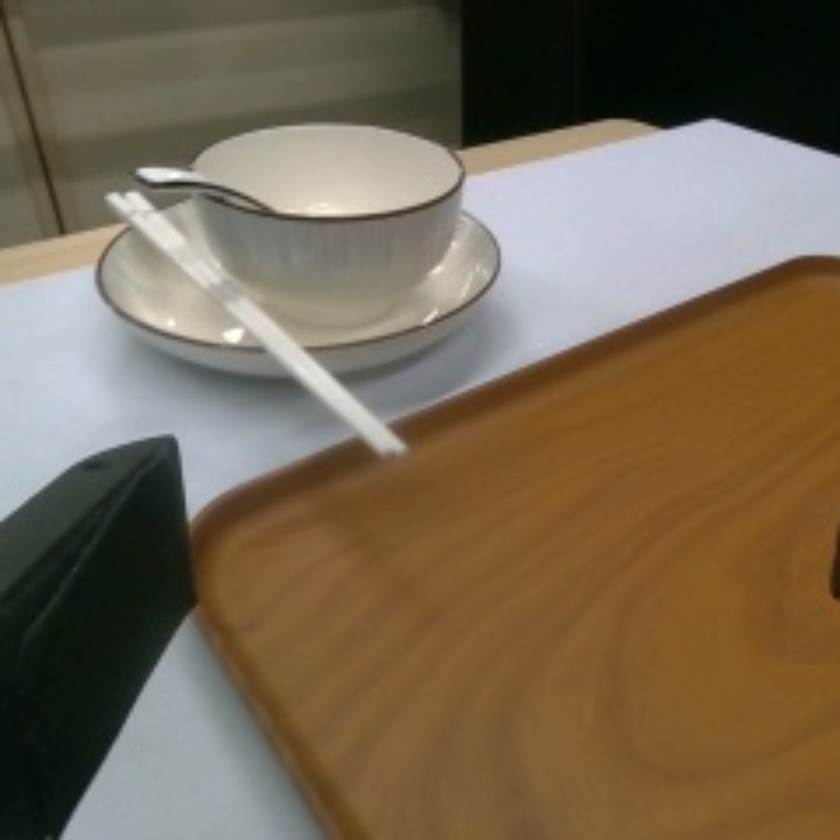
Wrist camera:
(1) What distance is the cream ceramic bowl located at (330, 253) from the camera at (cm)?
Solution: Approximately 28.7 centimetres
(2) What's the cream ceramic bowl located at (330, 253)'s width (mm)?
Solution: Approximately 98 millimetres
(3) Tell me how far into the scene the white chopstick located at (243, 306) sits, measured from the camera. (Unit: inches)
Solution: Approximately 11.7 inches
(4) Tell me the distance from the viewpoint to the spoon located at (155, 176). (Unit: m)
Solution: Approximately 0.266 metres
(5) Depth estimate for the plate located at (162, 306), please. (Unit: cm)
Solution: Approximately 35.1 centimetres
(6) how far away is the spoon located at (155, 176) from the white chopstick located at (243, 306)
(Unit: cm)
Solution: Approximately 5.6 centimetres
